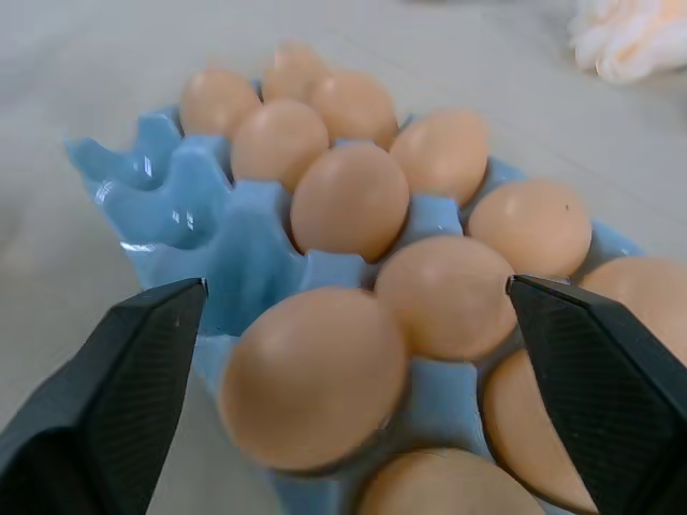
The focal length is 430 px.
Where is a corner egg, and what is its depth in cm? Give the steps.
Location: (440, 150)
Opposite edges: (397, 138), (485, 164)
Apparent size = √((485 − 397)² + (164 − 138)²) = 92 px
Real size ≈ 3.8 cm
Depth = focal length × real size / apparent size = 430 × 3.8 / 92 = 17.8 cm
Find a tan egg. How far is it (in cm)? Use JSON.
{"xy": [535, 222], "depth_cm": 14.0}
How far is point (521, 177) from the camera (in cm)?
17.1
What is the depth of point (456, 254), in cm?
12.5
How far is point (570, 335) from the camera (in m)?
0.075
